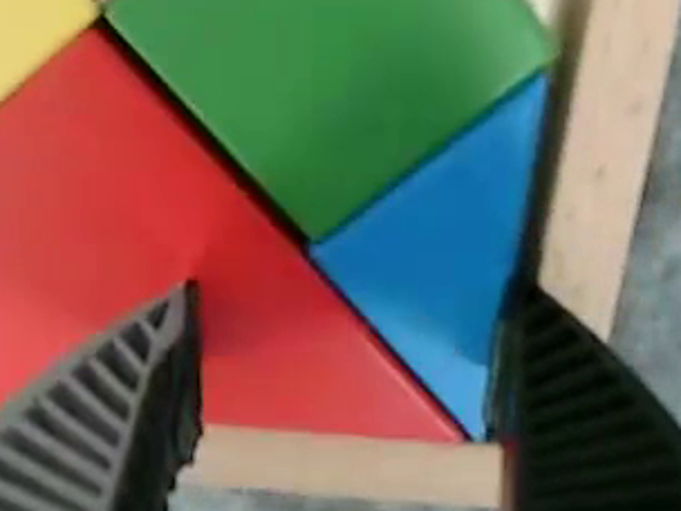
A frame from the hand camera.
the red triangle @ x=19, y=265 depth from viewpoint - 10.8 cm
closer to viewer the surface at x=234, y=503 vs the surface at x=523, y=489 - the surface at x=523, y=489
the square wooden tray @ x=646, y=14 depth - 10.0 cm
